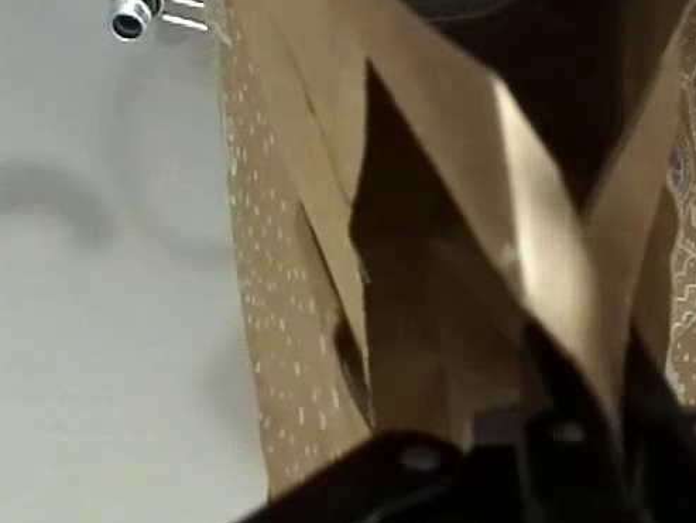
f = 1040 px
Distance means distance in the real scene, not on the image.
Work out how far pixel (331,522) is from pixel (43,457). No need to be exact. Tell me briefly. My estimate is 0.41 m.
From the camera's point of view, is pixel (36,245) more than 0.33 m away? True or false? true
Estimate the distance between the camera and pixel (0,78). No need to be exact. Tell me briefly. About 0.64 m.
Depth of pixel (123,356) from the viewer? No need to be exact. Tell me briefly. Estimated at 0.54 m.
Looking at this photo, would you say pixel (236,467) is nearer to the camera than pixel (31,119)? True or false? true
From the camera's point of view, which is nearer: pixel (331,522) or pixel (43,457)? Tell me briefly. That's pixel (331,522).
